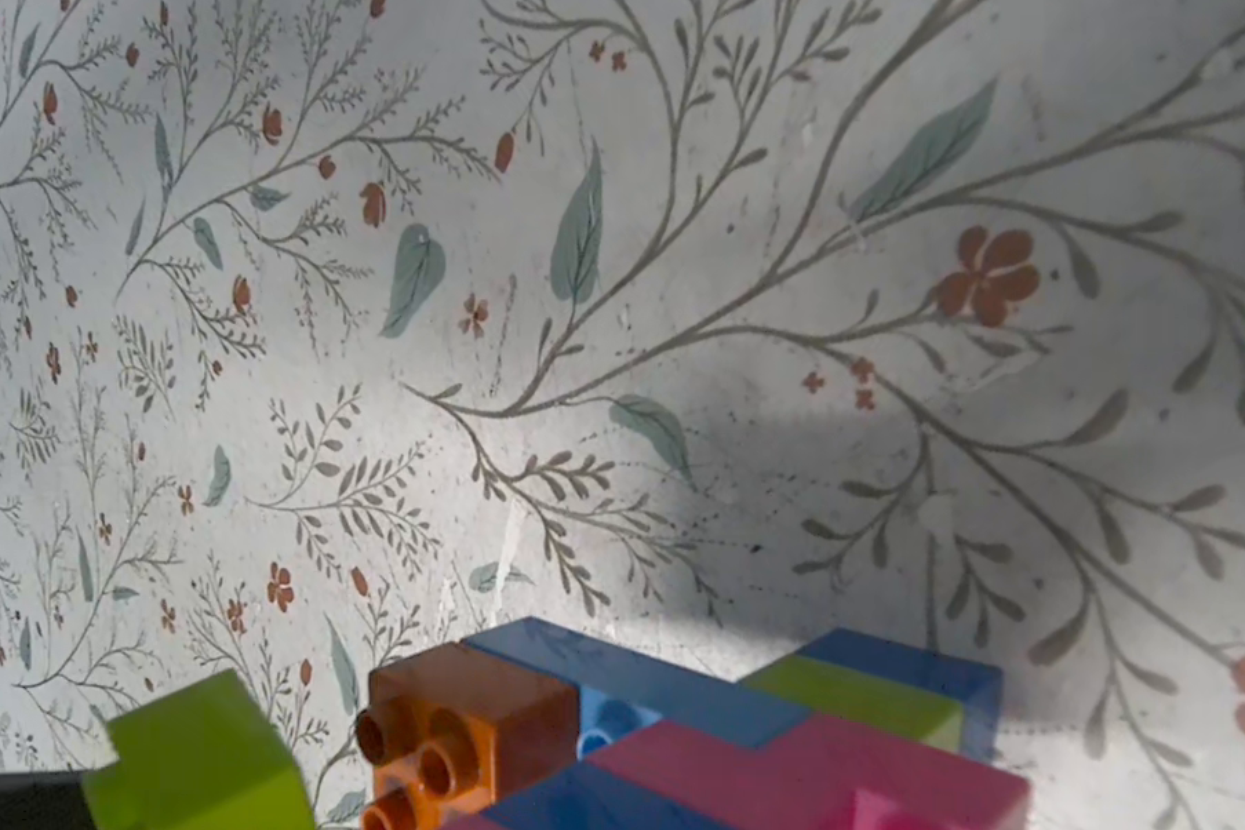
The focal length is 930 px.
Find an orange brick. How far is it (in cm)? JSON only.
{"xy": [468, 725], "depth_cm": 14.6}
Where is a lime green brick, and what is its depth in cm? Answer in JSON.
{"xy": [201, 812], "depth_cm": 11.4}
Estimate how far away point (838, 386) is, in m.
0.174
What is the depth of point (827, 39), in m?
0.166
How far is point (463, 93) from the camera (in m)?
0.229
